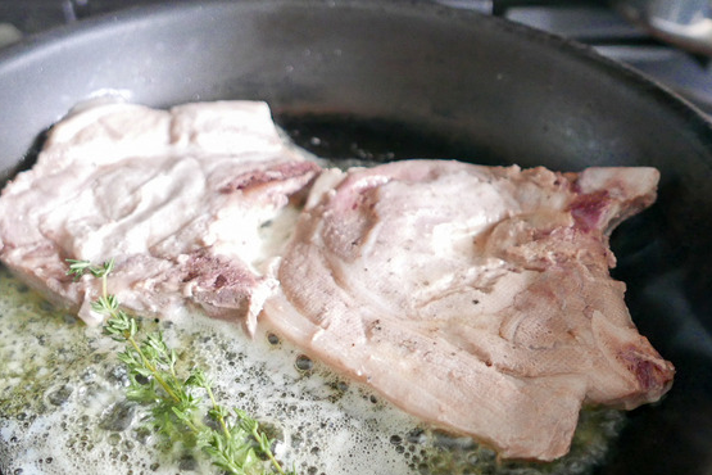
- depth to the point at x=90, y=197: 31 cm.
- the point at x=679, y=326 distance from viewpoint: 28 cm.
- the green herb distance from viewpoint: 27 cm.
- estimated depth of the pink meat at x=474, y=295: 28 cm.
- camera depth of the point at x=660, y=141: 30 cm.
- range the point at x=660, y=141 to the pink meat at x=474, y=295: 8 cm.
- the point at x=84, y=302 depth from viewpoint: 29 cm.
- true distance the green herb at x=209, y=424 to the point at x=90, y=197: 9 cm.
